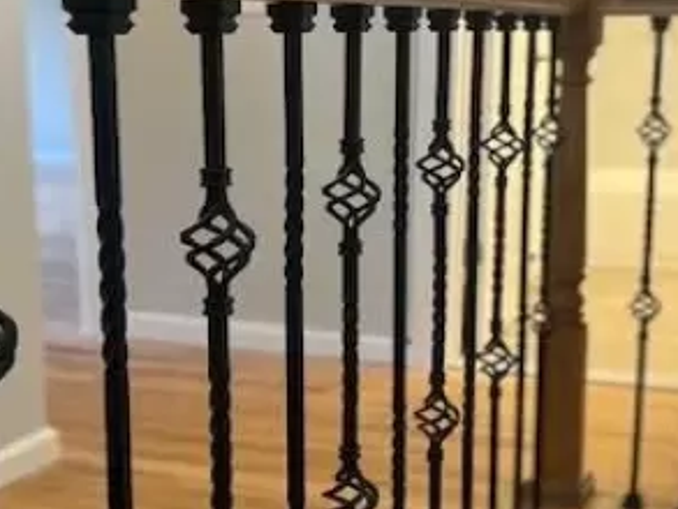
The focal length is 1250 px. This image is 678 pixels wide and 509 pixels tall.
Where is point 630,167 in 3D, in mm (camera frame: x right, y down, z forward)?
(1282, -384, 5587)

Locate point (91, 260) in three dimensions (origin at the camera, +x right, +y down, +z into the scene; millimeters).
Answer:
(-747, 17, 3727)

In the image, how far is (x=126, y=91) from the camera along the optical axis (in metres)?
3.65

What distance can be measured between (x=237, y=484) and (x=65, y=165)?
16.5 ft

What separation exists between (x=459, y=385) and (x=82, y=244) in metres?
1.23

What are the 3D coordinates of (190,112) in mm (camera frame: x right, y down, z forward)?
(-431, -413, 3600)

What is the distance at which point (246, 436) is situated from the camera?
2949 millimetres

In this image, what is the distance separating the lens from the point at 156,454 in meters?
2.83

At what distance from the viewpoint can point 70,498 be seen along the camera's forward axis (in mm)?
2577

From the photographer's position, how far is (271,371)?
11.4 ft

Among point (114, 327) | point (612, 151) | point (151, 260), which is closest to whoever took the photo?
point (114, 327)

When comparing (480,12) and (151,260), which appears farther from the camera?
(151,260)

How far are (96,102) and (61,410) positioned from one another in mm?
2344

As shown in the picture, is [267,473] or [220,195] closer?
[220,195]

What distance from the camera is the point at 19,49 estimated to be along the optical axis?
2570mm

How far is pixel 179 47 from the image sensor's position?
3575 millimetres

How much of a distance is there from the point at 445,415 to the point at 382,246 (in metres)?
1.82

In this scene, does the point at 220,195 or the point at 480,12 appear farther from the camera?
the point at 480,12

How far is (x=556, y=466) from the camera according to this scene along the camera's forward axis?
253 centimetres

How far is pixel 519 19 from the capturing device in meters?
1.93

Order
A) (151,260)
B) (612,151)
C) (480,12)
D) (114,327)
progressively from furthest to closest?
(612,151)
(151,260)
(480,12)
(114,327)

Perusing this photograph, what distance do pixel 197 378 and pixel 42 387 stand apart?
740 millimetres

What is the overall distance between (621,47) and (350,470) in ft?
14.2
